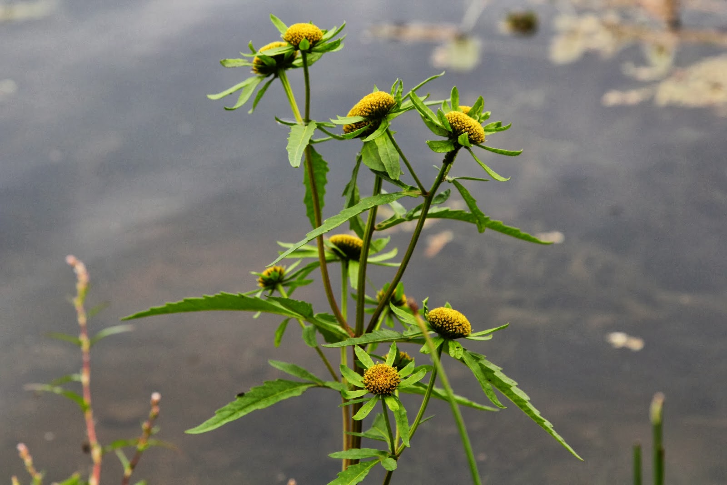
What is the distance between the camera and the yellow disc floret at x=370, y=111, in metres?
About 0.331 m from the camera.
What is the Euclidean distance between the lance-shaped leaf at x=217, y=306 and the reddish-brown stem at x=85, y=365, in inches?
My estimate is 6.0 in.
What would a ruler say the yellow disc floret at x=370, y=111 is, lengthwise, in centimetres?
around 1.9 cm
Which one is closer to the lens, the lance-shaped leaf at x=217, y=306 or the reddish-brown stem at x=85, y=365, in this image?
The lance-shaped leaf is nearer.
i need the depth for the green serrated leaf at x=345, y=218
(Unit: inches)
Close to 12.5 in.
